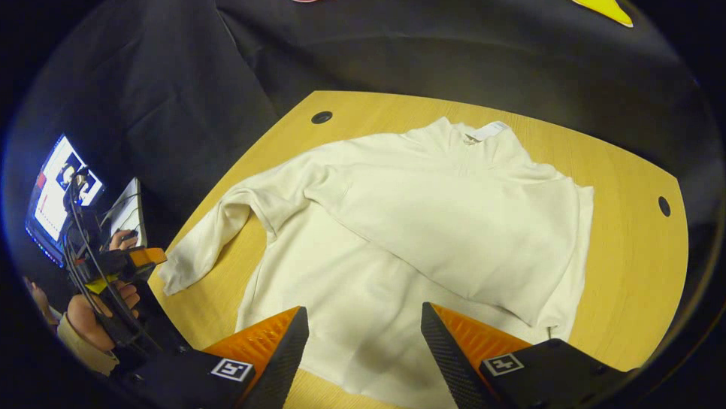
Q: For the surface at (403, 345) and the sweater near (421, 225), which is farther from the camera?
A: The sweater near (421, 225) is the farther one.
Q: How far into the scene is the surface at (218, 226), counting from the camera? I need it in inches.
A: It's 14.9 in away.
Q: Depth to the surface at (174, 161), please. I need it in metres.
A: 0.760 m from the camera.
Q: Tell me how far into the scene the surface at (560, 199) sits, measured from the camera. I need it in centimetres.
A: Maybe 24.8 cm.
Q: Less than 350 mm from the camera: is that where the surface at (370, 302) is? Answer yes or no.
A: Yes.
